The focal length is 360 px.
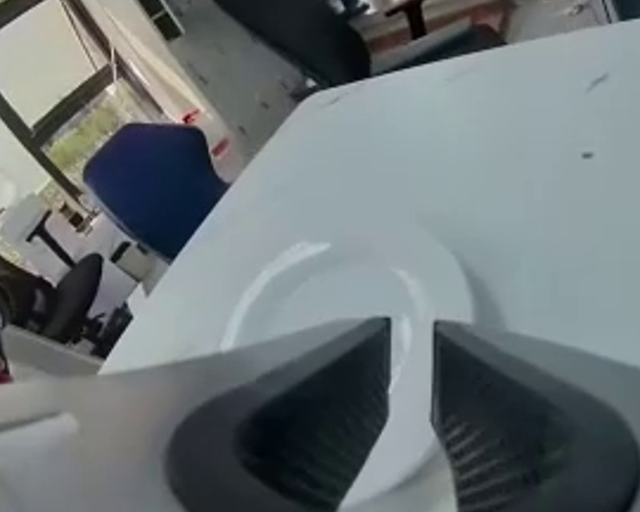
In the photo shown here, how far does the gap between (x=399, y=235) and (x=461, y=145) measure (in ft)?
0.286

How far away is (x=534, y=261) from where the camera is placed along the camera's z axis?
155mm

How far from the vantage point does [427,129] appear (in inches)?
10.55

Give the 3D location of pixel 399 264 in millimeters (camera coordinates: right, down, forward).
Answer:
(43, 6, 199)

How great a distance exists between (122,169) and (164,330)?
0.937 metres

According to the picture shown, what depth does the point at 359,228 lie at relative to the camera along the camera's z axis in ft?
0.790

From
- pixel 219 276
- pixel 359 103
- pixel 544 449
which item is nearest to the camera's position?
pixel 544 449

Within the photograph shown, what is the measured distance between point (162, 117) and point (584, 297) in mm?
3270

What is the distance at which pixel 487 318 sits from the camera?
0.515 feet

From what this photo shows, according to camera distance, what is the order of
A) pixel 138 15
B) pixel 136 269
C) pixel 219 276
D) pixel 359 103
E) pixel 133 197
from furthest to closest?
1. pixel 136 269
2. pixel 138 15
3. pixel 133 197
4. pixel 359 103
5. pixel 219 276

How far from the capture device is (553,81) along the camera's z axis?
0.683ft

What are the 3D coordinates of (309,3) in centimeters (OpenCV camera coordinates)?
(-6.7, -72.7, 89.5)

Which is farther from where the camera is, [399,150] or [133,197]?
[133,197]

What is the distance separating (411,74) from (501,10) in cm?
209.4

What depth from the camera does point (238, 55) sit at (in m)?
2.474

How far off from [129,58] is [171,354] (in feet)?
9.651

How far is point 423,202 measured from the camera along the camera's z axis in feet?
0.730

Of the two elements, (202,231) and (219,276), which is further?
(202,231)

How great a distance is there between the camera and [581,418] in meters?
0.067

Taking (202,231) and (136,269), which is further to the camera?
(136,269)

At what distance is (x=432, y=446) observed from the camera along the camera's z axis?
13.8cm

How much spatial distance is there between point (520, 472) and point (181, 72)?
106.64 inches

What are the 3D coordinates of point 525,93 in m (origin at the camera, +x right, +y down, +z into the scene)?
(0.153, -0.118, 0.221)
